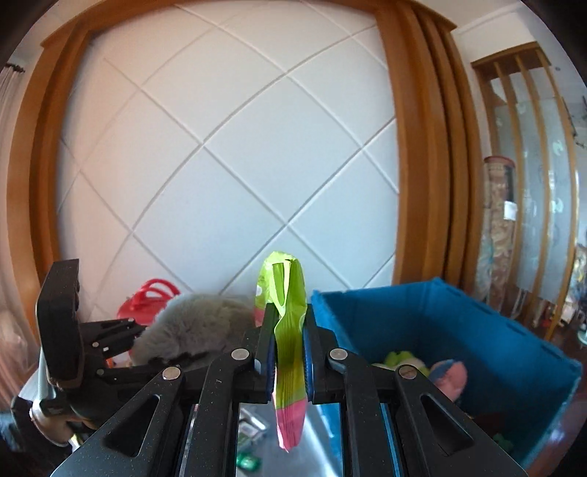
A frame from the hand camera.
(1) Is the spot at pixel [242, 97] at less than 400 millimeters from the camera? (yes/no)
Solution: No
(2) Which is farther away in this picture, the spot at pixel [185, 90] or the spot at pixel [467, 335]?
Solution: spot at pixel [185, 90]
(3) The spot at pixel [171, 211] — depth, in mm? Number only.
Solution: 731
(4) Can you tell how far the spot at pixel [165, 174] is from the camera, in mm? Number only.
Solution: 698
(5) camera to the spot at pixel [315, 171] distance pls
(Unit: mm) Number only.
Solution: 780
(6) What's the depth to the spot at pixel [480, 287], in mm? Number only.
Solution: 822
